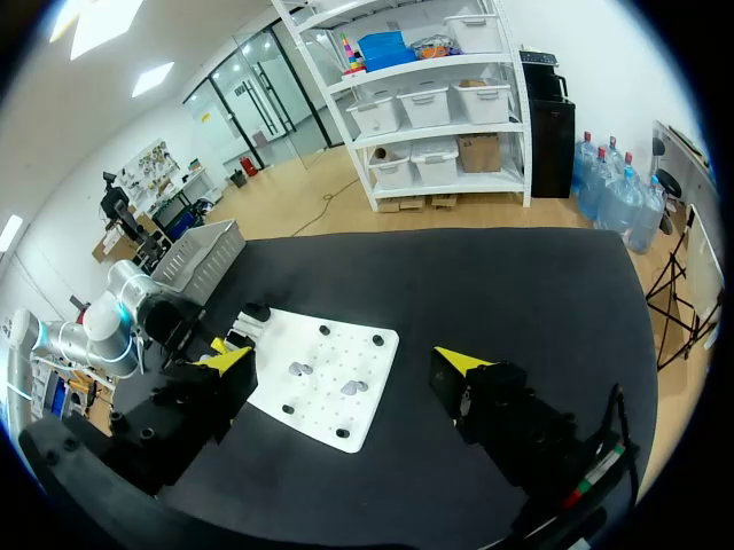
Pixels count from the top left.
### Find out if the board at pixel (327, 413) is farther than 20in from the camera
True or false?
false

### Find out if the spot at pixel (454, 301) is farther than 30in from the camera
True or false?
false

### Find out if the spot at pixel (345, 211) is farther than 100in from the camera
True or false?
false

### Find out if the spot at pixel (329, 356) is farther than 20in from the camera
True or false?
false

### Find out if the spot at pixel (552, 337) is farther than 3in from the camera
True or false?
true

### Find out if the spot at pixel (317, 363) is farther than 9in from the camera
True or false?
true

